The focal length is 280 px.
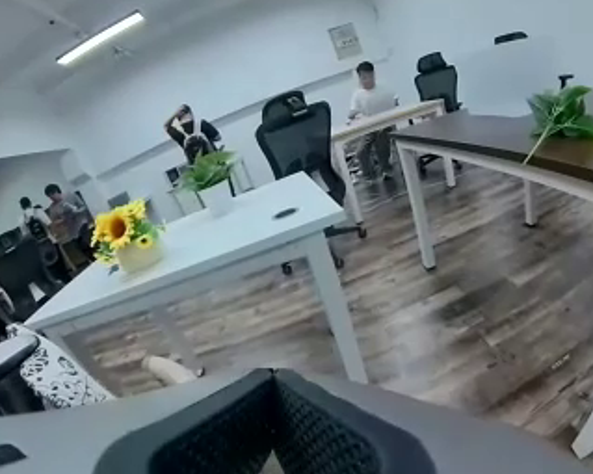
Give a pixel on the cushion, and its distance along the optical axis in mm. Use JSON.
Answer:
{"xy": [58, 367], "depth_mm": 249}

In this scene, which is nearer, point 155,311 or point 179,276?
point 179,276

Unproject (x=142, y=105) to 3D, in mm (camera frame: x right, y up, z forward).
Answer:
(-2466, 2139, 3905)

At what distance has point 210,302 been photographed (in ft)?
6.431

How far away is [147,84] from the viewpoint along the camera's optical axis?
149.22 inches

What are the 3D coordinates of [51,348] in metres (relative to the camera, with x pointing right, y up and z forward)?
(-0.301, -0.142, 0.265)

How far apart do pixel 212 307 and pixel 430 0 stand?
4.039 metres

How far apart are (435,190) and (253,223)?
7.085ft

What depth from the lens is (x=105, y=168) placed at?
4.208m

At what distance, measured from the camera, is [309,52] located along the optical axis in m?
3.949

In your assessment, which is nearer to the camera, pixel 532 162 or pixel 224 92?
pixel 532 162

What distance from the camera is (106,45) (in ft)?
10.477

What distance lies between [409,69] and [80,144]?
5520 mm

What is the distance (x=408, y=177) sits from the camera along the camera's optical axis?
1.283 metres

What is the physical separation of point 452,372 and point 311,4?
4.926 m

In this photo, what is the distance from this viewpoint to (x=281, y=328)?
1459mm

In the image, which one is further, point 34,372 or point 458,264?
point 458,264

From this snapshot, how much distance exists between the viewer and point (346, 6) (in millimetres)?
3700
